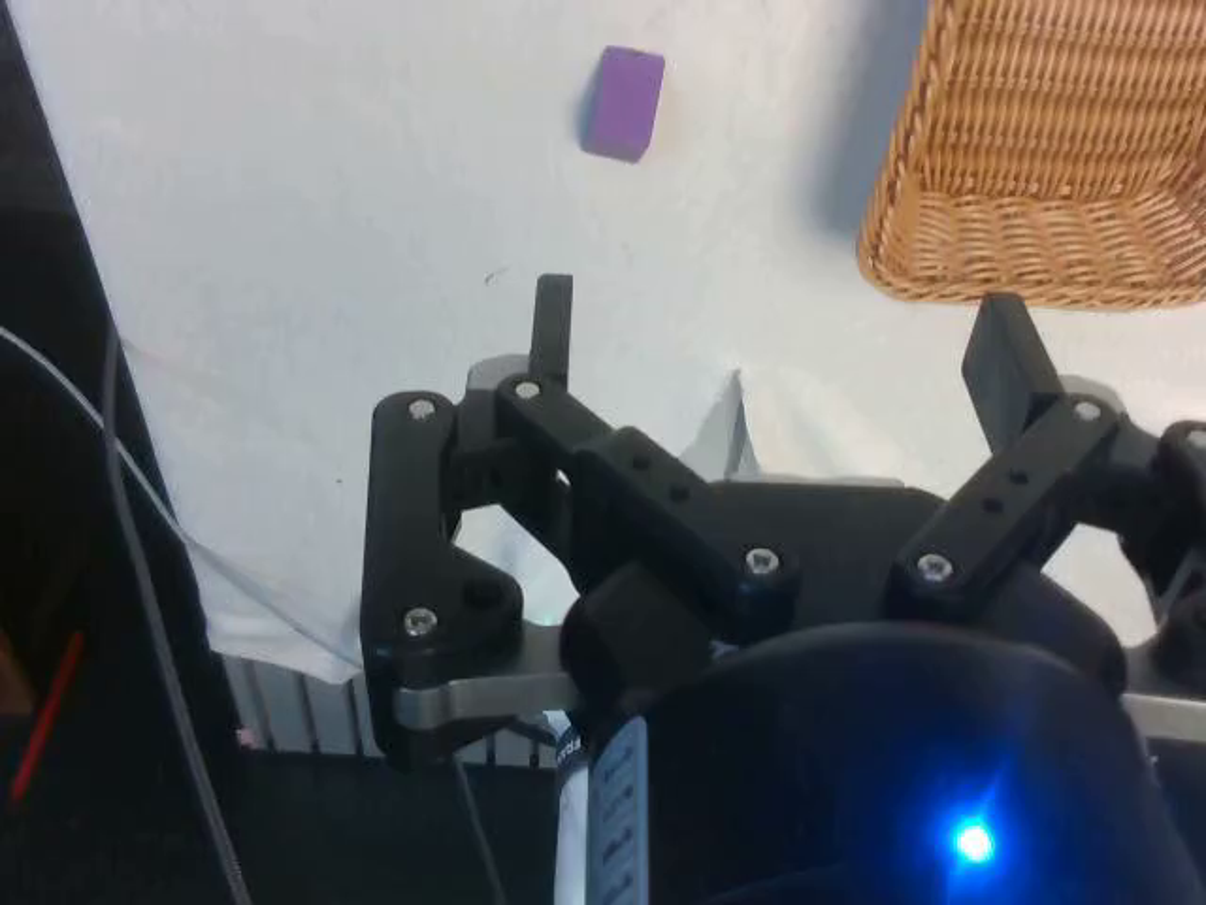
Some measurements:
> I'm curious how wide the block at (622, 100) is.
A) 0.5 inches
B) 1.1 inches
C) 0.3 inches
B) 1.1 inches
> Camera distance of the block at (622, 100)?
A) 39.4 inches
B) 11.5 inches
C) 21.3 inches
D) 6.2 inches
C) 21.3 inches
